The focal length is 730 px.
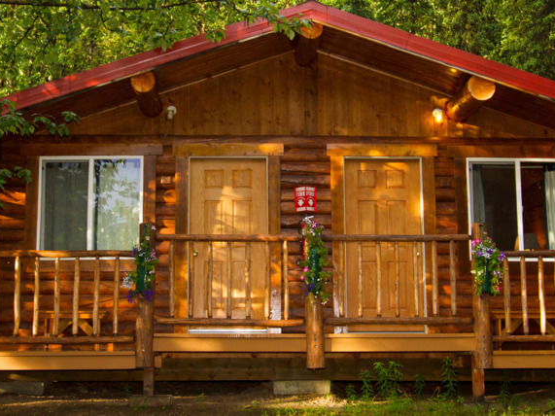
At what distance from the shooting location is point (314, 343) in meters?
7.07

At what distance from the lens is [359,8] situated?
2032cm

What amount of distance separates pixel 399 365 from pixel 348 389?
2.14 ft

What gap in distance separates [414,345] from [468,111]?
2.88 m

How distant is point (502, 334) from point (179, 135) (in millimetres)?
4306

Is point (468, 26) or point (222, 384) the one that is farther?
point (468, 26)

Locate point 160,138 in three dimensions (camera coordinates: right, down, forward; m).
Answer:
(-1.39, -0.83, 8.70)

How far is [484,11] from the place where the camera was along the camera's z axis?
1704 cm

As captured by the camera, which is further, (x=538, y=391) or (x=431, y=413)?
(x=538, y=391)

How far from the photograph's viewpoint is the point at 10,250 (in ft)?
26.4

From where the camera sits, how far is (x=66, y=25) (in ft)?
24.5

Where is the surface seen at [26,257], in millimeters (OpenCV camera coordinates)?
(-2630, 515, 7693)

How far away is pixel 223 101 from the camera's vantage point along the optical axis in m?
8.74

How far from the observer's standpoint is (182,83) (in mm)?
8724

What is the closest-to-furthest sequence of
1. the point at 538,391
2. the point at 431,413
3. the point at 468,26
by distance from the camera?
the point at 431,413 < the point at 538,391 < the point at 468,26

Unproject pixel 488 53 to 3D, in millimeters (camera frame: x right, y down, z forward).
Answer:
(5064, -3698, 17267)

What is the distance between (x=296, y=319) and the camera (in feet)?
25.2

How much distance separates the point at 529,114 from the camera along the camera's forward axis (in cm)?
856

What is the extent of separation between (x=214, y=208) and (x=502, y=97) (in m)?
3.61

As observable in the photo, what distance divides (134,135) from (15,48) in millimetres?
1647

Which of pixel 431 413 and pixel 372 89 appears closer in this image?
pixel 431 413

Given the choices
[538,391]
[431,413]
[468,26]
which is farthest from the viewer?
[468,26]

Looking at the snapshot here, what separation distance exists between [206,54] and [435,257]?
331cm
